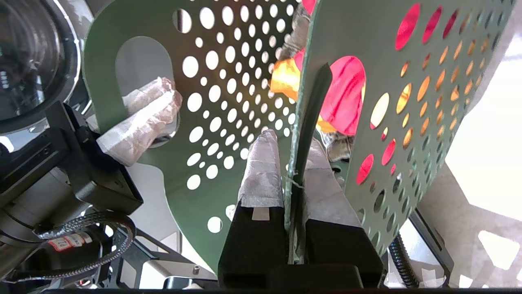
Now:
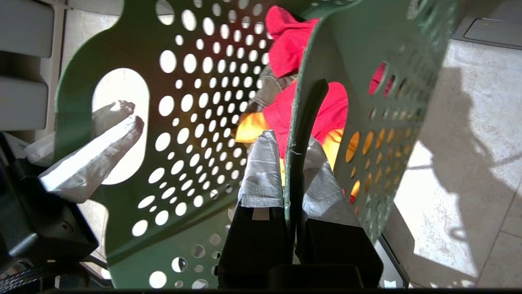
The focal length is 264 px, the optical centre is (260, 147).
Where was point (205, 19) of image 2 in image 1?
out of view
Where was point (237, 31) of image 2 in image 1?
out of view
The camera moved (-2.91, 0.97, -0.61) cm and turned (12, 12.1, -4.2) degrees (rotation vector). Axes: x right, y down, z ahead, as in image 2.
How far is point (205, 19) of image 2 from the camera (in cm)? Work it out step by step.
In image 1: out of view, so can't triangulate
Depth ≈ 21.6 cm
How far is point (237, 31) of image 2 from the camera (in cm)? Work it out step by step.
In image 1: out of view, so can't triangulate
Depth ≈ 25.6 cm
